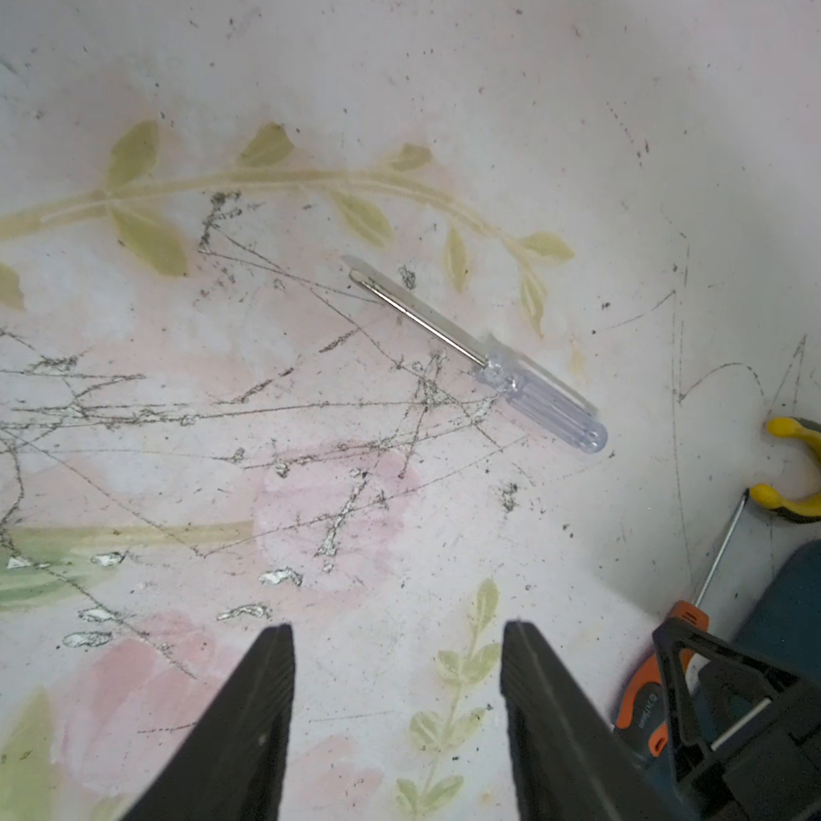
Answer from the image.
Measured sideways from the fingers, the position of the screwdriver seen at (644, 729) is 5 inches to the right.
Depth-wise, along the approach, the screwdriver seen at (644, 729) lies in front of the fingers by 3 inches.
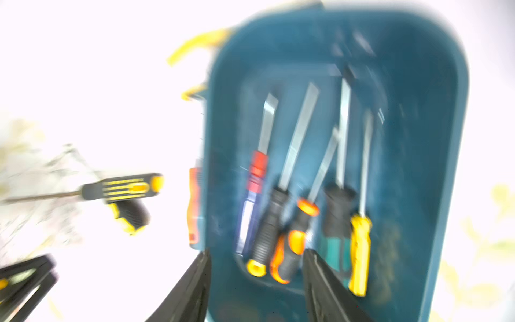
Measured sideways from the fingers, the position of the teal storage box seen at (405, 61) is 4 inches to the right.
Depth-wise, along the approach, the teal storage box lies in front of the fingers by 4 inches.
